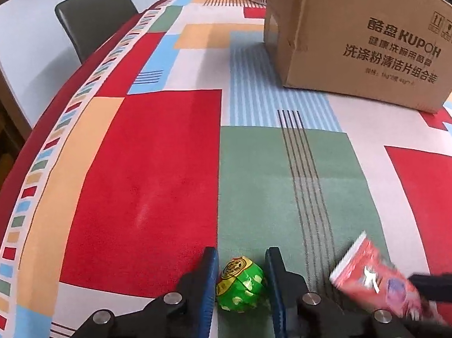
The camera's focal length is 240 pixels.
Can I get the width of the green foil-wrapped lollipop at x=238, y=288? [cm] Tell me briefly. 2.0 cm wide.
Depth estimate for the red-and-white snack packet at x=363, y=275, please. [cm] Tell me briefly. About 11.0 cm.
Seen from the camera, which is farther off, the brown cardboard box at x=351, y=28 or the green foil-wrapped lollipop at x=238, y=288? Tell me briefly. The brown cardboard box.
